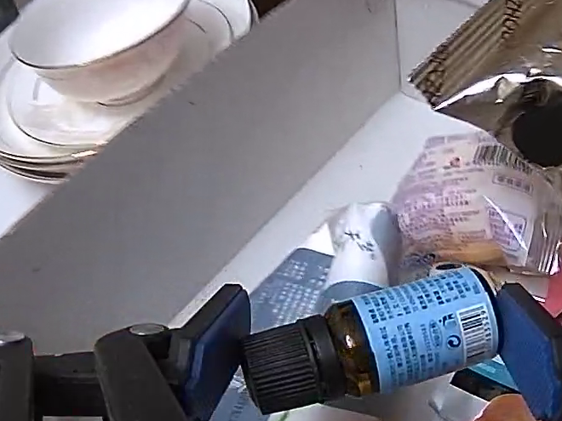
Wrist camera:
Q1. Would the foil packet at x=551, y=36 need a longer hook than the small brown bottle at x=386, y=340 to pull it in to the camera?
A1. yes

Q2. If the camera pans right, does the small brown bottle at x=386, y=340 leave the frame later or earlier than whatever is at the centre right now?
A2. later

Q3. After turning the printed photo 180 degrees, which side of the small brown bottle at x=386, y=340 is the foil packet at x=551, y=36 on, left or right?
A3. left

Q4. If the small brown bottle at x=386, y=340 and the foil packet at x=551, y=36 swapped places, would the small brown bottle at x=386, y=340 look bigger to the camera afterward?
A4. no

